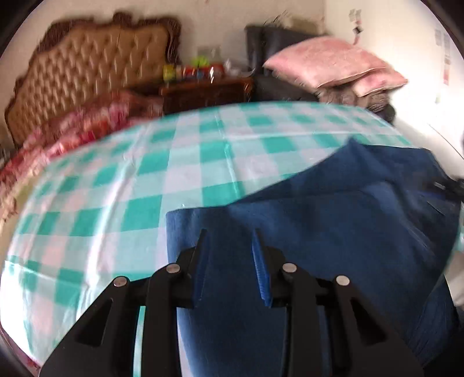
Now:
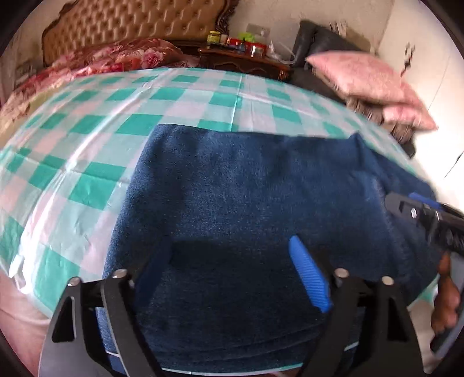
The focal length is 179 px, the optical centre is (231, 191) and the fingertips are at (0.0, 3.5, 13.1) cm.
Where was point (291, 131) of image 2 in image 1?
[292, 165]
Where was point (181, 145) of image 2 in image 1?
[206, 233]
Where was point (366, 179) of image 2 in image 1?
[378, 191]
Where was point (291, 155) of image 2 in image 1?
[310, 206]
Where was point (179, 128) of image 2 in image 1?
[197, 214]
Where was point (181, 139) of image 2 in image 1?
[205, 227]
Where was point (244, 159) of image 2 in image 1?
[275, 229]
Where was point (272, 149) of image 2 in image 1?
[295, 209]
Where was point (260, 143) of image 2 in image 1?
[282, 207]
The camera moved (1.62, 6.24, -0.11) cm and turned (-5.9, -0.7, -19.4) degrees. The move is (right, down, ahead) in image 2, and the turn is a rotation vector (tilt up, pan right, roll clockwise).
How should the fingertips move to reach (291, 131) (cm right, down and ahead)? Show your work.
Match in image 1: (292, 165)
Lens distortion: too large to triangulate
Estimated depth ≈ 26.5 cm
Right of the camera ≈ 9.7 cm
Down from the camera ≈ -9.6 cm
From the fingertips = (right, down, depth) - fingertips = (9.7, -9.6, 26.5) - (0.0, 3.5, 13.1) = (9.7, -13.1, 13.4) cm
If I closed now, would that point be between the fingertips? no
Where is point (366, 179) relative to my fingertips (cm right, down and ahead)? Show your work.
Match in image 1: (378, 191)
Lens distortion: too large to triangulate
Estimated depth ≈ 18.9 cm
Right of the camera ≈ 17.9 cm
Down from the camera ≈ -1.5 cm
From the fingertips = (right, down, depth) - fingertips = (17.9, -1.5, 18.9) - (0.0, 3.5, 13.1) = (17.9, -5.0, 5.8) cm
If I closed now, would that point be between the fingertips? no
